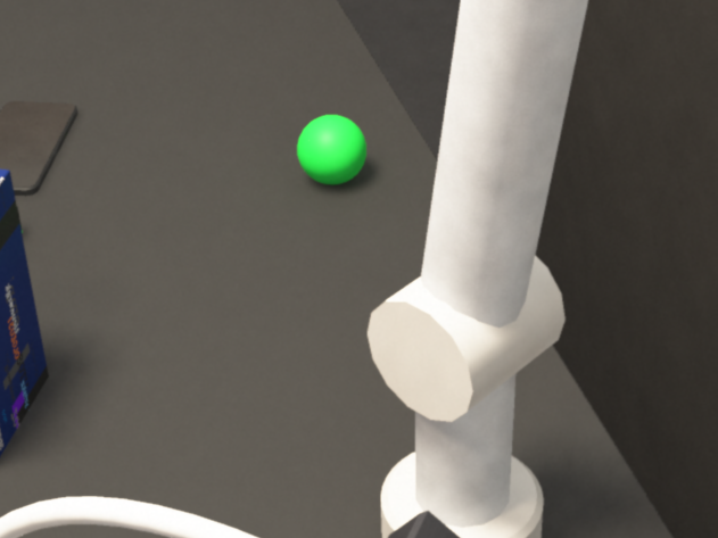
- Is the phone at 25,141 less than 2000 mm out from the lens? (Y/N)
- Y
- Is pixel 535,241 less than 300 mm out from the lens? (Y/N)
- N
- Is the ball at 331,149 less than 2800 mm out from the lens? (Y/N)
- Y
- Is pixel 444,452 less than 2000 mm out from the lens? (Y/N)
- Y
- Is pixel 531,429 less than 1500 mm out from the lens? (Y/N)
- Y
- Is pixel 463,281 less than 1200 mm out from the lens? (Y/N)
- Y
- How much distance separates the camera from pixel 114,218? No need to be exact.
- 1216 mm
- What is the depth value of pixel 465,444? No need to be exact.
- 846 mm
